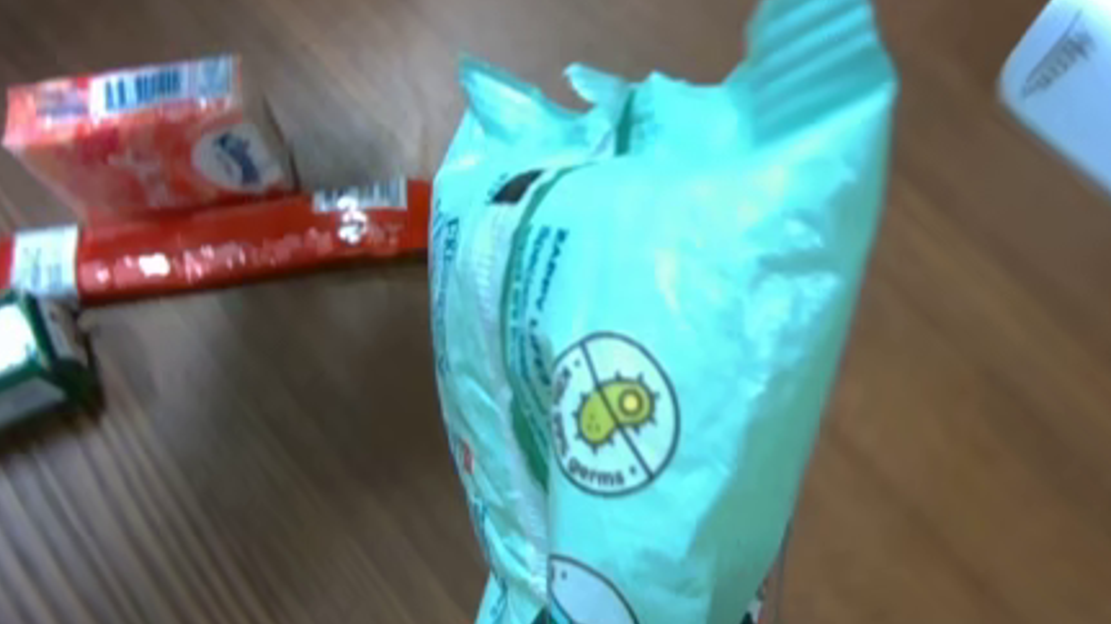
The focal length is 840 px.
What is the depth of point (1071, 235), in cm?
32.9
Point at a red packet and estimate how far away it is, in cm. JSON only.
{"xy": [153, 137], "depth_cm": 26.7}
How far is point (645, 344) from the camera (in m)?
0.07
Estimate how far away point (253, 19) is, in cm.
34.4
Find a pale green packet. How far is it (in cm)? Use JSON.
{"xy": [658, 220], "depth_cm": 7.0}
